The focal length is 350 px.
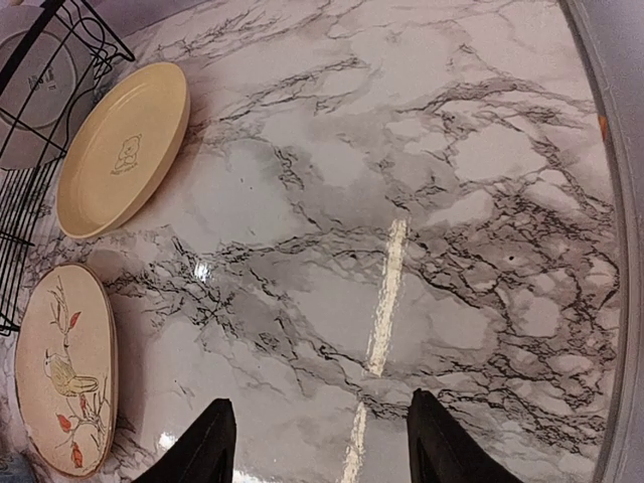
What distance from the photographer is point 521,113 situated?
7.33 inches

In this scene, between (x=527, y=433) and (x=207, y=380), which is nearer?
(x=527, y=433)

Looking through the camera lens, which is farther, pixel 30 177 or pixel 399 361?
pixel 30 177

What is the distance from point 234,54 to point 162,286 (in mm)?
231

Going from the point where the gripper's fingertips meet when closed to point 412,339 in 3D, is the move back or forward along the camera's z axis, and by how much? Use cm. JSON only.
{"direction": "forward", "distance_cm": 7.8}

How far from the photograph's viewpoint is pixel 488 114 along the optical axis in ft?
0.638

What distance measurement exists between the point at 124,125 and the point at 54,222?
15.4cm

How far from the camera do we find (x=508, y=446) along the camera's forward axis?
13.5 cm

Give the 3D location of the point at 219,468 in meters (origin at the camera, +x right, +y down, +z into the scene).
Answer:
(-0.026, 0.062, 0.077)

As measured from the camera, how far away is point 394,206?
0.199 meters

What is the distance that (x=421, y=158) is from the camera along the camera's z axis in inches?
7.98

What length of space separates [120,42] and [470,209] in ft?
1.928

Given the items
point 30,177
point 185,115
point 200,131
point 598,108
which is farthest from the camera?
point 30,177

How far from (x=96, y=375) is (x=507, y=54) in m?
0.405

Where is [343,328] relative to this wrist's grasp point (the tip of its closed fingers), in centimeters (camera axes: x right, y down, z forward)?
(1.4, -0.2, 9.3)

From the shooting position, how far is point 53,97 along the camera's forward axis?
32.1cm

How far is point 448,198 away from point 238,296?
142mm

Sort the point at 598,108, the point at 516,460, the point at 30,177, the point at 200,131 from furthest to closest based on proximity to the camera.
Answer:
1. the point at 30,177
2. the point at 200,131
3. the point at 598,108
4. the point at 516,460

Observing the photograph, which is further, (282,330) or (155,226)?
(155,226)

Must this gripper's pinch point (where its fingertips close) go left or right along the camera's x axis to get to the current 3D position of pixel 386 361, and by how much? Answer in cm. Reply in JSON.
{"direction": "right", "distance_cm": 3.6}

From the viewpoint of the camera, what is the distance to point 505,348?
0.152m

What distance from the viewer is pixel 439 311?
0.172 m

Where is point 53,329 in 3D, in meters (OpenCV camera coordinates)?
(-0.259, 0.090, 0.269)

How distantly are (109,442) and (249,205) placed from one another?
7.94 inches

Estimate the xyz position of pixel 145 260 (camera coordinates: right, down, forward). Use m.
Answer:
(-0.138, 0.017, 0.260)

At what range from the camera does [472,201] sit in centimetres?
18.3

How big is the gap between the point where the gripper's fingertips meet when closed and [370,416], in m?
0.088
